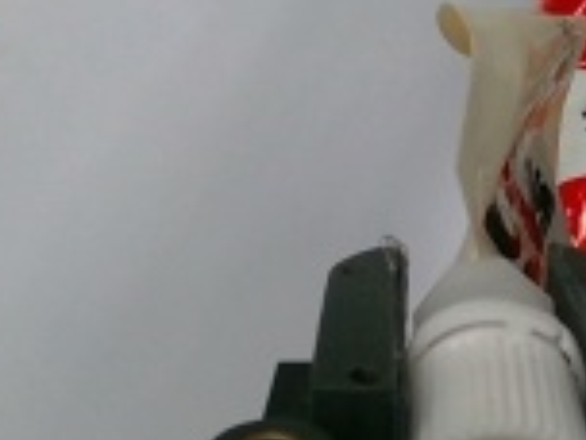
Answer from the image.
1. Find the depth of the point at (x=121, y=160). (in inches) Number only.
14.3
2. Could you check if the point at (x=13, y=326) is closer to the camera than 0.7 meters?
Yep
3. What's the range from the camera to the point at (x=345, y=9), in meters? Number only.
0.368
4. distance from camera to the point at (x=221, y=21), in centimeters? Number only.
38.6
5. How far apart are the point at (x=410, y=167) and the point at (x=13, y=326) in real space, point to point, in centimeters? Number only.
16.7
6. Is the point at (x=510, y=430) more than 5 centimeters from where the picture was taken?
Yep
